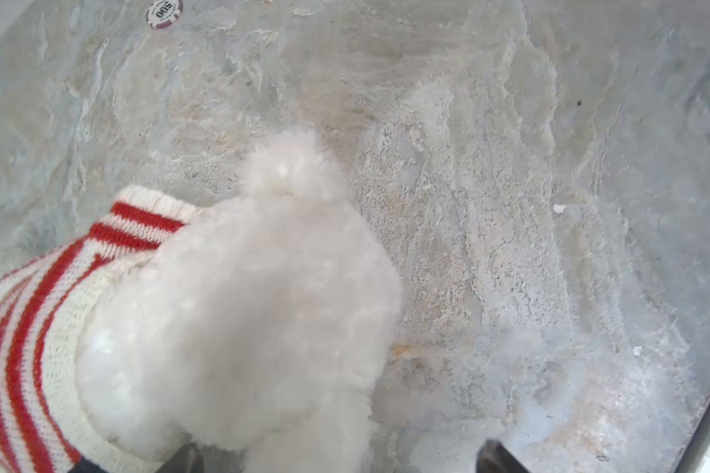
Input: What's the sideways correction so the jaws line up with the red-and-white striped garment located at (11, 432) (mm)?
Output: 135 to the left
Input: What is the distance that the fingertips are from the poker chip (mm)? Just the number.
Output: 428
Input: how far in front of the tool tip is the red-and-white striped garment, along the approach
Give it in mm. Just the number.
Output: 45
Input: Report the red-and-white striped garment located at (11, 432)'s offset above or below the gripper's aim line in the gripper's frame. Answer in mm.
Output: 45 down
